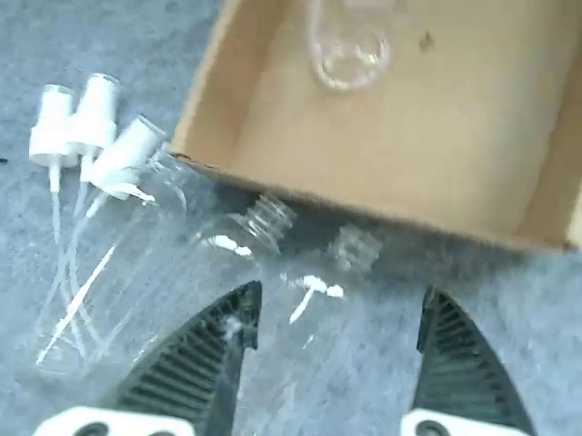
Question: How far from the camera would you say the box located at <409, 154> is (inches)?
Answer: 7.2 inches

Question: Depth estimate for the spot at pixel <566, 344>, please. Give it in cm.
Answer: 15.6 centimetres

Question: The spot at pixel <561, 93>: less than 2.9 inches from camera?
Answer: No

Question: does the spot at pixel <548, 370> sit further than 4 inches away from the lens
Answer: Yes

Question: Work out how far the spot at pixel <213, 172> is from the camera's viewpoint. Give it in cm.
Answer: 17.0 centimetres

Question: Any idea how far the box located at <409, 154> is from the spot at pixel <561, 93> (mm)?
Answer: 66 millimetres

